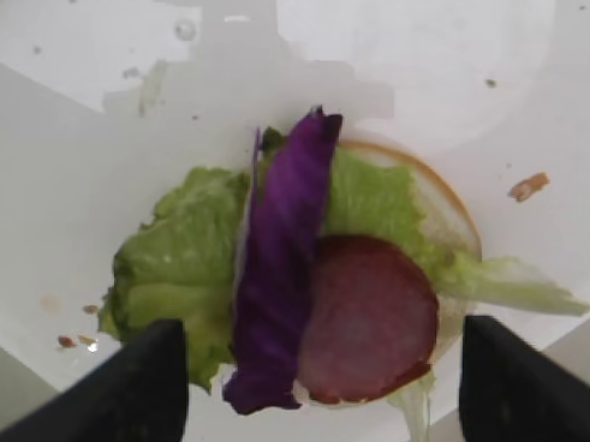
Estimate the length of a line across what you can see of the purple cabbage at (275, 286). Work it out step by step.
Real span ≈ 8.3 cm
Opposite edges: (257, 410), (300, 121)
Span in pixels = √((300 − 257)² + (410 − 121)²) = 292 px
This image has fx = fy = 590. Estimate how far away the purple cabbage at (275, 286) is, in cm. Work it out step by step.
Distance from the camera = focal length × real span / span in pixels = 590 × 8.3 / 292 = 16.8 cm
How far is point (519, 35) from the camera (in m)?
0.178
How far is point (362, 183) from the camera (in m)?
0.165
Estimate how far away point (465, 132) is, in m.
0.188
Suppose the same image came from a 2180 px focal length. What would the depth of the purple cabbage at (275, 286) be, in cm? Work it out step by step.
Distance from the camera = focal length × real span / span in pixels = 2180 × 8.3 / 292 = 62.0 cm
